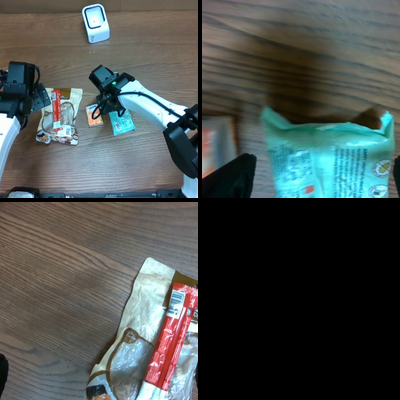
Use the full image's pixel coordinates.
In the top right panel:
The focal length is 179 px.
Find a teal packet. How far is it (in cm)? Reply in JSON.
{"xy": [333, 159], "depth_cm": 10.0}
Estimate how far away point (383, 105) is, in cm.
12.3
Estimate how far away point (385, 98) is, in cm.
12.2
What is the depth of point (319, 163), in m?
0.101
